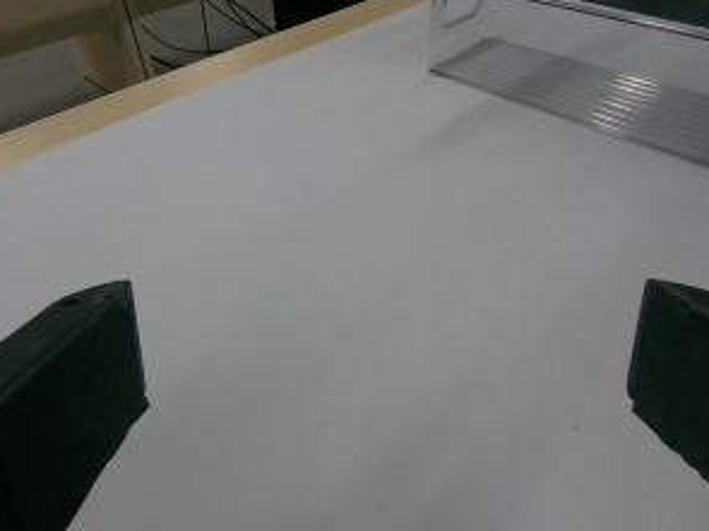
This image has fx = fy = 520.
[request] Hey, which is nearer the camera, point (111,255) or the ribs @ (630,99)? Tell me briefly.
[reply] Looks like point (111,255).
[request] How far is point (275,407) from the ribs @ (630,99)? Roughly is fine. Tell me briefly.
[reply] Approximately 32 centimetres.
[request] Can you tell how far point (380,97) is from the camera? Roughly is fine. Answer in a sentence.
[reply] It's 40 centimetres away.
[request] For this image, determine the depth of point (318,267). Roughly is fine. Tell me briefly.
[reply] 27 centimetres, roughly.
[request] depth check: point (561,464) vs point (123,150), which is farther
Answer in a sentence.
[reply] My answer is point (123,150).
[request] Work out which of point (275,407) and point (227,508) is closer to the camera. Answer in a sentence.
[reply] Point (227,508) is closest.
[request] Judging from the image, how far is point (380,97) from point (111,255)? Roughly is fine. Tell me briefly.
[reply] ~23 centimetres
